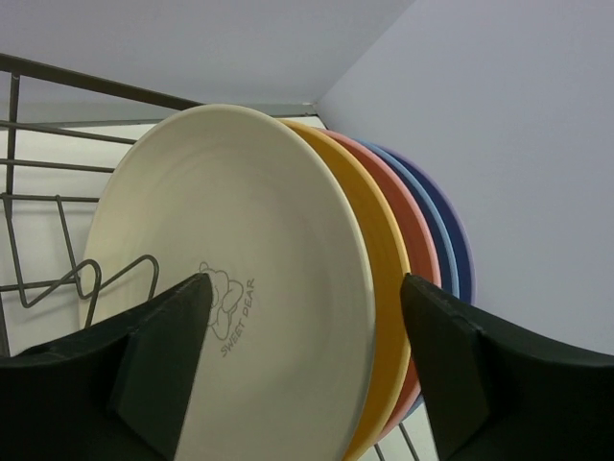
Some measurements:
Q: Is the spot at pixel [217, 415] out past 29cm from the camera? (yes/no)
A: No
Q: Is the cream plate at pixel [240, 287] out past 8cm from the camera? (yes/no)
A: Yes
Q: Is the spot at pixel [611, 290] out past 40cm from the camera? (yes/no)
A: Yes
Q: Is the spot at pixel [406, 364] out past 20cm from the camera? (yes/no)
A: No
Q: Is the spot at pixel [197, 74] out past 18cm from the camera? (yes/no)
A: Yes
Q: Is the spot at pixel [441, 86] out past 100cm from the camera? (yes/no)
A: No
Q: How much more distant than the spot at pixel [200, 297] is the spot at pixel [270, 37] (cm)?
A: 30.7cm
